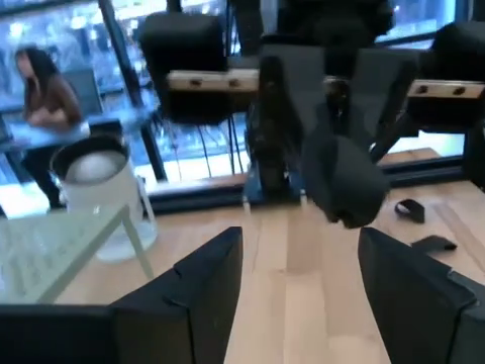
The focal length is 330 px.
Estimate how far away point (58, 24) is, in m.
2.904
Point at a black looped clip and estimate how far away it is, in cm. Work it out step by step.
Position in the image: (409, 208)
Edges: (396, 204), (425, 215)
Span in pixels = √((425 - 396)² + (215 - 204)²) = 31 px
Real span ≈ 4.9 cm
Distance = focal length · real span / span in pixels = 330 · 4.9 / 31 = 52.2 cm
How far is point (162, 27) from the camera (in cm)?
14.8
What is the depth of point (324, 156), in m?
0.134
